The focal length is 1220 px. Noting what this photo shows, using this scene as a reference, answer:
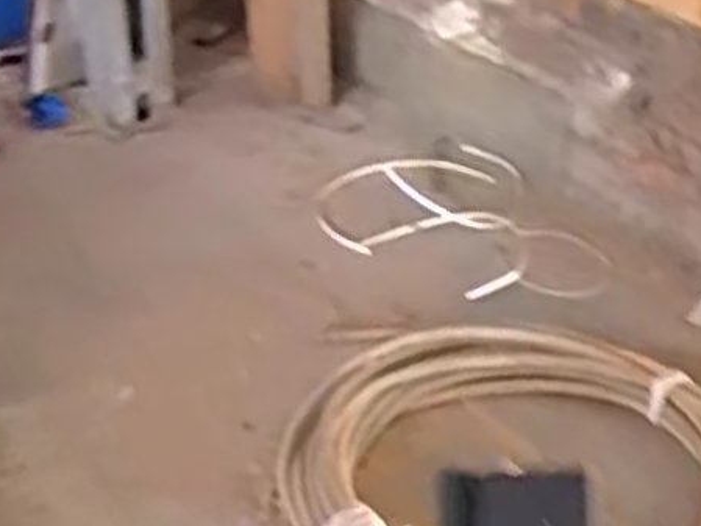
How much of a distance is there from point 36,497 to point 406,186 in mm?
663

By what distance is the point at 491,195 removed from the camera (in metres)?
1.626

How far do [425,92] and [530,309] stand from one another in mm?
460

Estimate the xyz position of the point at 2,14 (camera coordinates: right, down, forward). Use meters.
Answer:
(-0.459, -0.329, 1.674)

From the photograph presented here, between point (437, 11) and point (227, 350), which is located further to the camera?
point (437, 11)

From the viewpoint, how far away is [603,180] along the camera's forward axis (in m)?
1.489

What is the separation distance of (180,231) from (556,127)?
0.529 meters

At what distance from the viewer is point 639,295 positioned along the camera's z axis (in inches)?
59.42

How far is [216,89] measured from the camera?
1.798 m

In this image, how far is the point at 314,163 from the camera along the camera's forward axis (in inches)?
65.48

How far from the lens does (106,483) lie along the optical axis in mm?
1146

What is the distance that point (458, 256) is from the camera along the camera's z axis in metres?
1.470

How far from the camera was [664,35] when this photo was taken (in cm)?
148.1

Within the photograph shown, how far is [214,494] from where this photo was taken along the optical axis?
3.705ft

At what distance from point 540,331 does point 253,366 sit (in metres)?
0.313

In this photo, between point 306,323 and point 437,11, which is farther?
point 437,11

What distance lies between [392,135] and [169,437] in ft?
2.194

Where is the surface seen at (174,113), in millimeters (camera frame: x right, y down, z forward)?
(-244, -210, 1737)

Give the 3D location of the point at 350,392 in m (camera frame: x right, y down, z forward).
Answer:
(0.001, 0.123, 1.159)

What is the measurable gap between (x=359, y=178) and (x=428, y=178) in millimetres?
91
